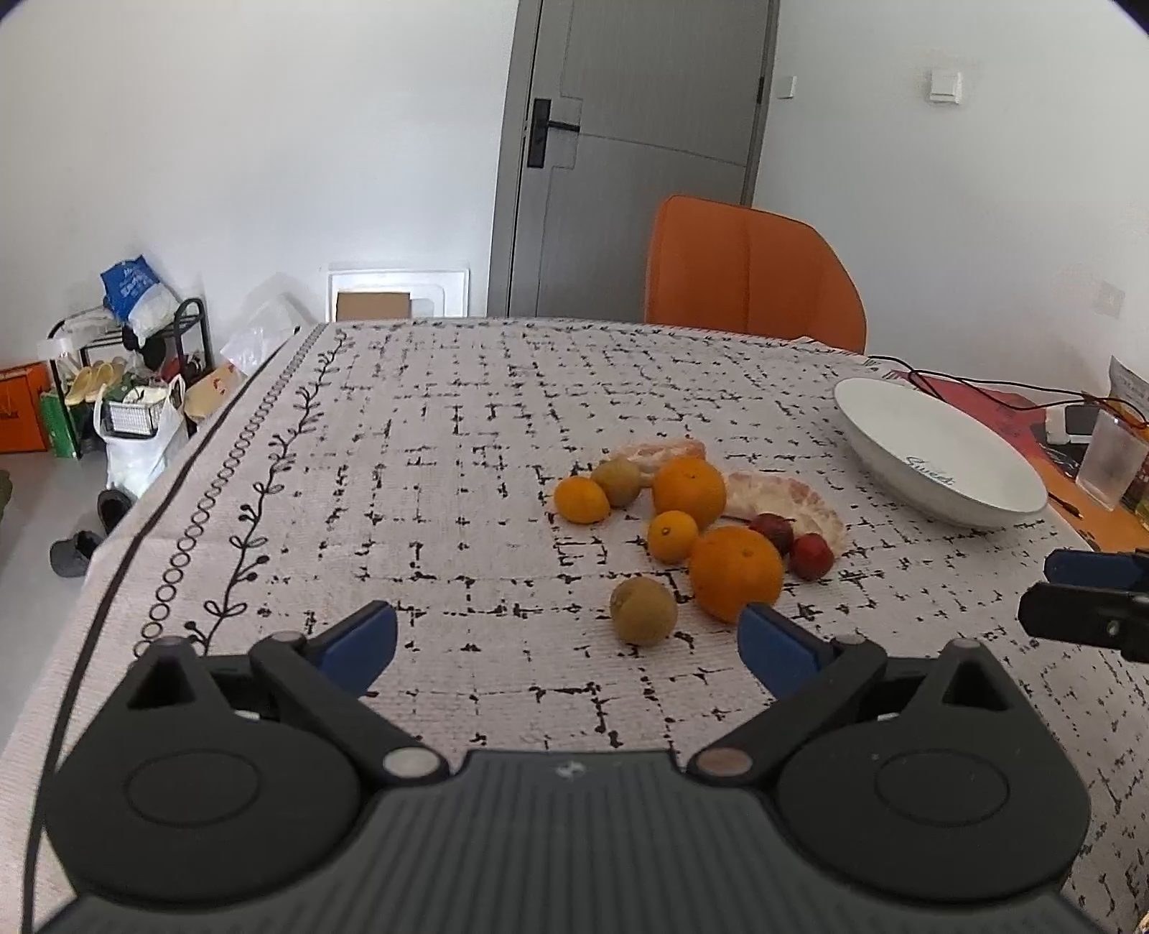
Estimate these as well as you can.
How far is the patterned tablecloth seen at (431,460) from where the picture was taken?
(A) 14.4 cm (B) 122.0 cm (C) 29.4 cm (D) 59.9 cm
(C) 29.4 cm
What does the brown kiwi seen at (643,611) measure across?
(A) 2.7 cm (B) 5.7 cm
(A) 2.7 cm
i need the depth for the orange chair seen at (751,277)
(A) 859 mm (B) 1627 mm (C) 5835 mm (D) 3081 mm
(A) 859 mm
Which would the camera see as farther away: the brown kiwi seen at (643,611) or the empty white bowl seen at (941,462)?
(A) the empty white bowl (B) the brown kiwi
(A) the empty white bowl
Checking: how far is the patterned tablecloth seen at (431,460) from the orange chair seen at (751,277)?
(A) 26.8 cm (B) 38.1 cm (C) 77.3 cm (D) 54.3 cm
(C) 77.3 cm
